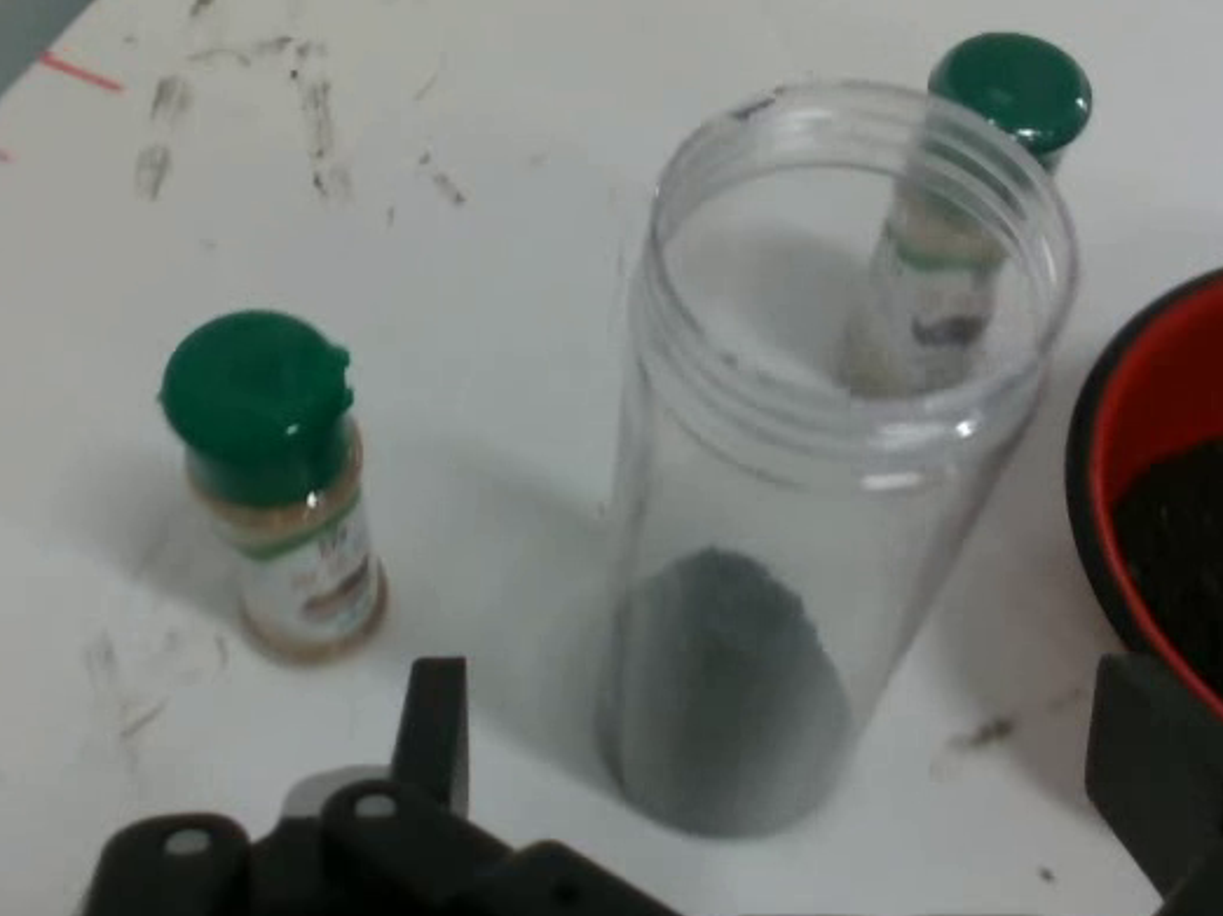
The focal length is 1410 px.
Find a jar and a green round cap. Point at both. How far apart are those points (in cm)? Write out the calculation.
Jar: at (793, 509), depth ~ 20.5 cm
Green round cap: at (256, 397), depth ~ 28.2 cm
Offset across the image ~ 9.7 cm
Depth offset = 28.2 - 20.5 = 7.7 cm
Distance = sqrt(offset across the image**2 + depth offset**2) = sqrt(9.7**2 + 7.7**2) = 12.4 cm
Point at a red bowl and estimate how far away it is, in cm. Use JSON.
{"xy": [1203, 364], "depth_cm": 35.9}
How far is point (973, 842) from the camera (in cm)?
34.1
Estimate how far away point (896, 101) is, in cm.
20.9
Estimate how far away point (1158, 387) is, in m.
0.353
